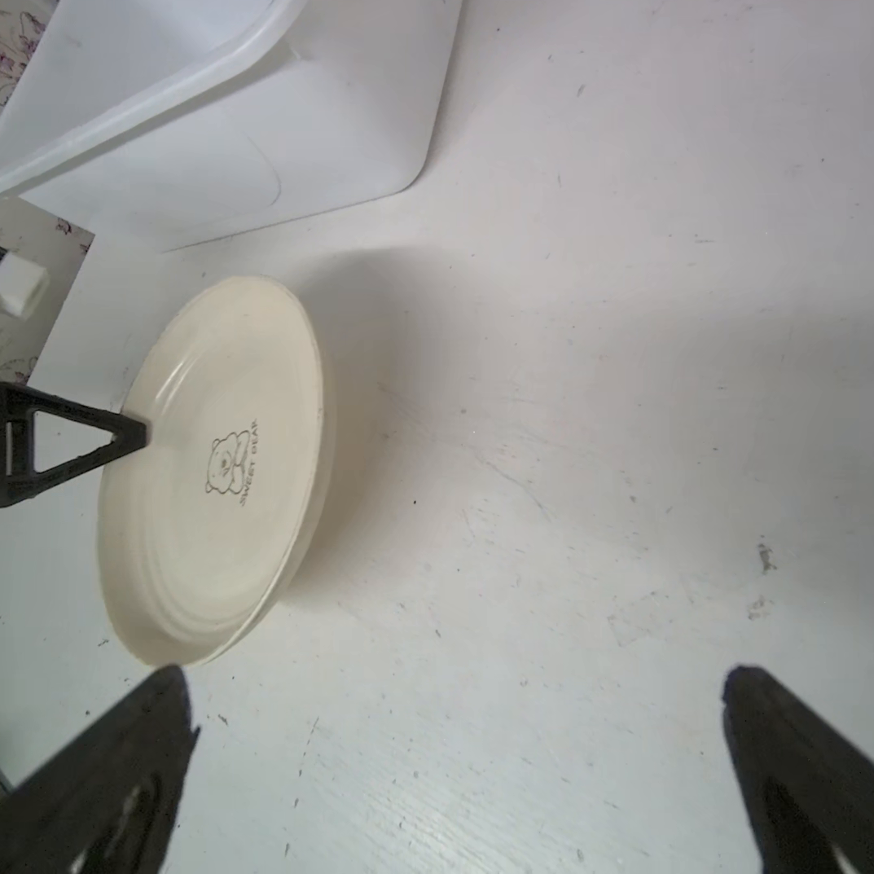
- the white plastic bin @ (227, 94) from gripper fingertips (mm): 335
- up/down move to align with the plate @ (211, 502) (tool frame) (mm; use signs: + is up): -127
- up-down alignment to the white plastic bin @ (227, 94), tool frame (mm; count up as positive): 85
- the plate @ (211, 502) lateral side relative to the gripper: left
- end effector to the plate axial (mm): 210
